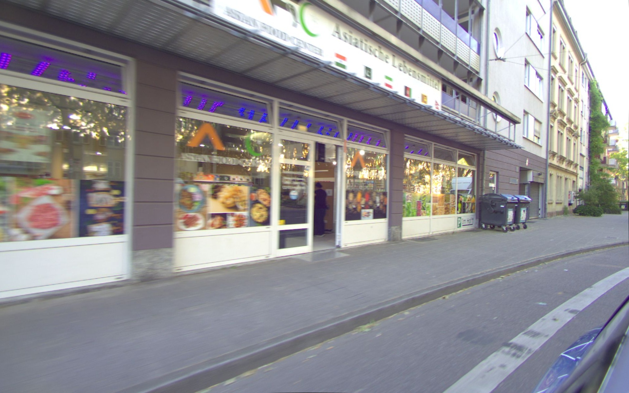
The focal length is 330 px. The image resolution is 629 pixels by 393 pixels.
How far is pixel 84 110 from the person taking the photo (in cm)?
778

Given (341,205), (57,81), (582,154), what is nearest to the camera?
(57,81)

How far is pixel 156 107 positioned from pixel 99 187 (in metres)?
1.28

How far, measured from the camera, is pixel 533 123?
18755mm

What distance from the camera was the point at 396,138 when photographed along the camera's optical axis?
349 inches

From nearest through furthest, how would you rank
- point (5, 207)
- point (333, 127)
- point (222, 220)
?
point (5, 207) → point (222, 220) → point (333, 127)

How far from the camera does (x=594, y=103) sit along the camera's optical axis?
3664 cm

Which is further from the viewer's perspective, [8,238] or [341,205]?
[341,205]

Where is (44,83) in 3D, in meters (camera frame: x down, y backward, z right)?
(-1.24, -3.83, -3.13)

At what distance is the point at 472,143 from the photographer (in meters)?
12.3

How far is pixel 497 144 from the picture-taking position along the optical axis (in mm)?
12363

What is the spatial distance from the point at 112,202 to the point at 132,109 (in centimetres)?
125

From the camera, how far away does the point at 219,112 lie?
634 cm

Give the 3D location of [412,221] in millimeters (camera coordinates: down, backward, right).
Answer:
(823, -9797, 3094)

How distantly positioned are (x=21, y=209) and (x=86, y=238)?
0.74m

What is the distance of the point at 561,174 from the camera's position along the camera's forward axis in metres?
25.3

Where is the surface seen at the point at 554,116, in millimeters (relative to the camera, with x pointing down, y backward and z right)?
(-5115, -22769, 17072)

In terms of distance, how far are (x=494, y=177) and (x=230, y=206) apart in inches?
549

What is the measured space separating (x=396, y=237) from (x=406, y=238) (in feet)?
1.51

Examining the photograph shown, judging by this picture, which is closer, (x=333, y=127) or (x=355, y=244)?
(x=355, y=244)

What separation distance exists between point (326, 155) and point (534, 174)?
1575cm

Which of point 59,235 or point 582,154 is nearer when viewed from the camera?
point 59,235

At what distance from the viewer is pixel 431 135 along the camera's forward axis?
33.6 feet
